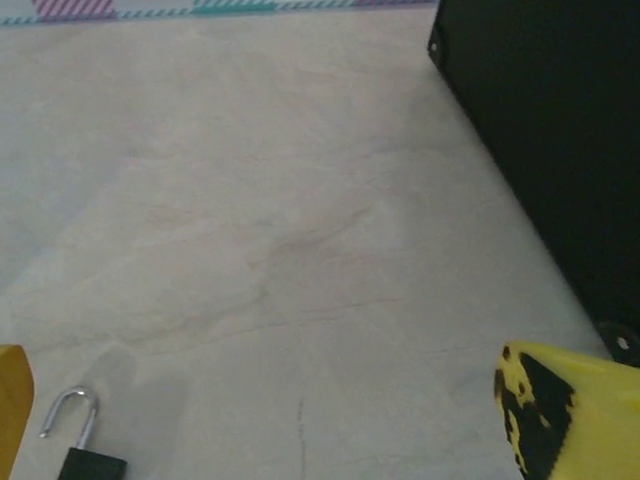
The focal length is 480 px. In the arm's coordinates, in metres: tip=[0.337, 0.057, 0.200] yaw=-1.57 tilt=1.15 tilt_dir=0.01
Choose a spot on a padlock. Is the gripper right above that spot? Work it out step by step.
Padlock: at (89, 461)
Where the gripper would land: below the picture
Error right in the picture ≈ -0.093 m
Error up in the picture ≈ 0.016 m
Picture right, in the arm's axes = (cos(yaw), sin(yaw)) = (cos(-1.57), sin(-1.57)) = (0.001, -1.000)
Picture up, in the arm's axes = (-sin(yaw), cos(yaw)) = (1.000, 0.001)
Move = error right × picture right + error up × picture up = -0.093 × (0.001, -1.000) + 0.016 × (1.000, 0.001) = (0.016, 0.093) m
Target = tip + move = (0.337, 0.057) + (0.016, 0.093) = (0.353, 0.150) m
Distance to move = √(0.016² + 0.093²) = 0.094 m
Lined up (within 0.02 m)? 0.094 ≥ 0.02, so no
